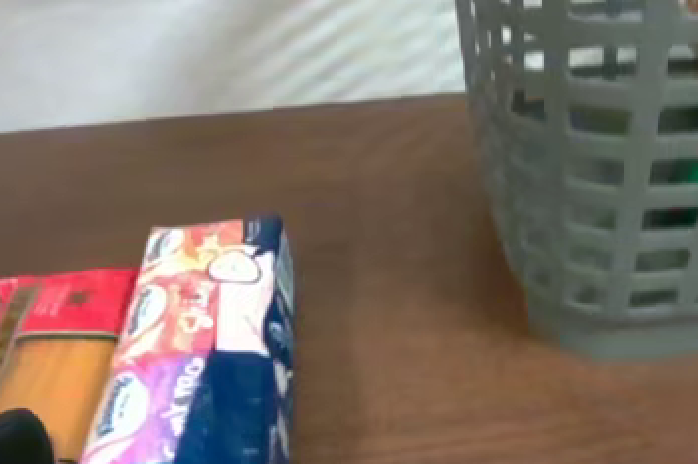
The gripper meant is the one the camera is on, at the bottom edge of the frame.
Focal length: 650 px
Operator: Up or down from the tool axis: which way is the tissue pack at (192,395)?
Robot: down
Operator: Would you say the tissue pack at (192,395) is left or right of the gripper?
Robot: left
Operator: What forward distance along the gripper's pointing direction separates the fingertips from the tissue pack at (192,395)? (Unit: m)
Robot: 0.125
